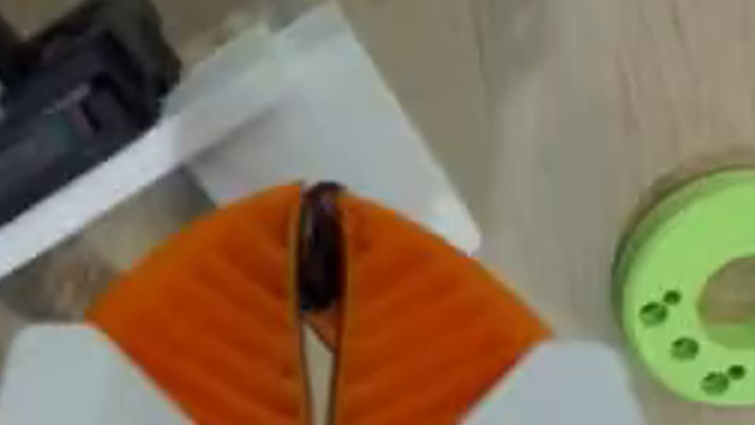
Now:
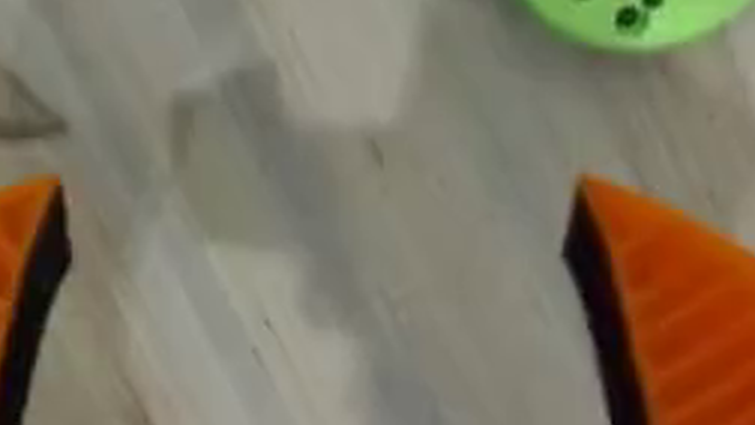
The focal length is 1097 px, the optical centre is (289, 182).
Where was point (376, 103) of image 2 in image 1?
hidden
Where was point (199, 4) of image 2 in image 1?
hidden
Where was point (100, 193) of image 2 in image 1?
hidden
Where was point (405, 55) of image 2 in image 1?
hidden
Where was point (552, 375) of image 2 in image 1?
out of view
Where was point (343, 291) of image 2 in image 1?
out of view
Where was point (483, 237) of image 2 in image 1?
out of view
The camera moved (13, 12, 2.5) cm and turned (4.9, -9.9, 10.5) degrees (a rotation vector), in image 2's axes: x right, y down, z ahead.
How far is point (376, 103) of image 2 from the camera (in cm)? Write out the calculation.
In image 1: hidden, so can't triangulate
Depth: about 37.2 cm
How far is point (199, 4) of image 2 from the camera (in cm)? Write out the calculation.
In image 1: hidden, so can't triangulate
Depth: about 37.1 cm
